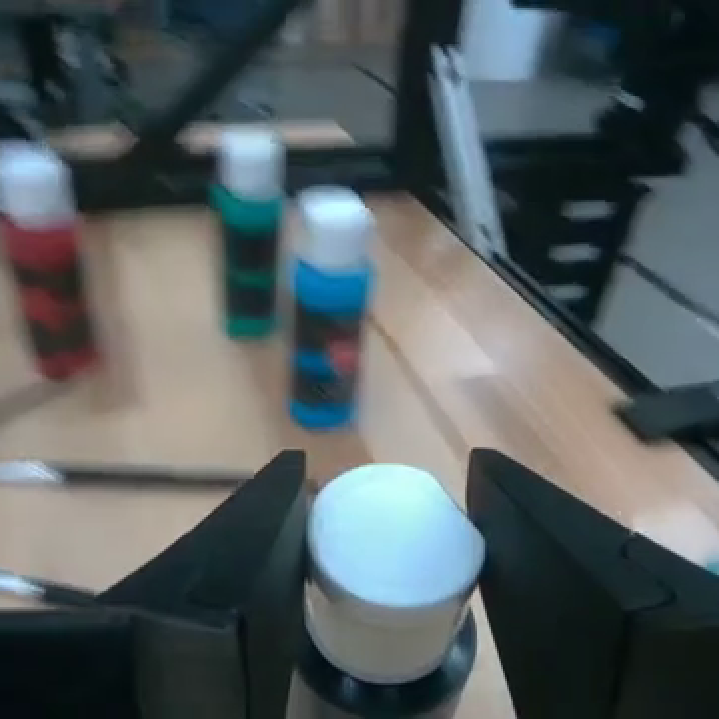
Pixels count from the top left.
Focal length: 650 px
Prompt: Measure longest side of the blue bottle @ <340, 228>.
Response: Somewhere around 103 millimeters.

Prompt: Tell me the distance between the camera and the small red bottle @ <28, 176>.
Response: 258 millimeters or so.

Prompt: How wide is the small red bottle @ <28, 176> from the gripper's point of view?
Response: I'd put it at 27 millimeters.

